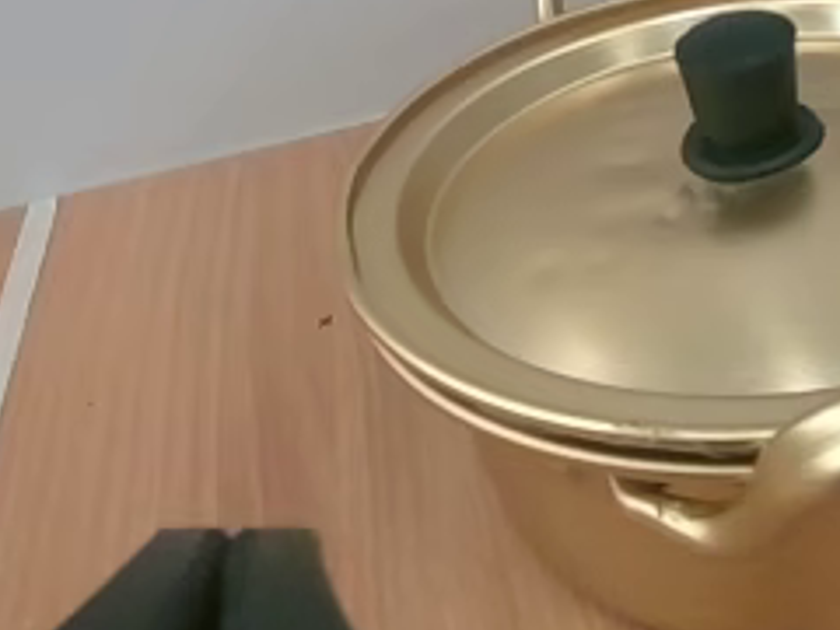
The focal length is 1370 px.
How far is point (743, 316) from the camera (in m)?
0.233
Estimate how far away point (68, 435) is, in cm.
37.8
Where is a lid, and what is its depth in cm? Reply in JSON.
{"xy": [621, 239], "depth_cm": 25.9}
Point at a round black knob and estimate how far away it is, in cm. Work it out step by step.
Position in the image: (754, 127)
Edge pixels: (728, 16), (760, 178)
Size in pixels = √((760 - 728)² + (178 - 16)²) = 165 px
True size ≈ 3.2 cm
Distance from the camera = focal length · true size / size in pixels = 1370 · 3.2 / 165 = 26.6 cm
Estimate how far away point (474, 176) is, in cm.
30.5
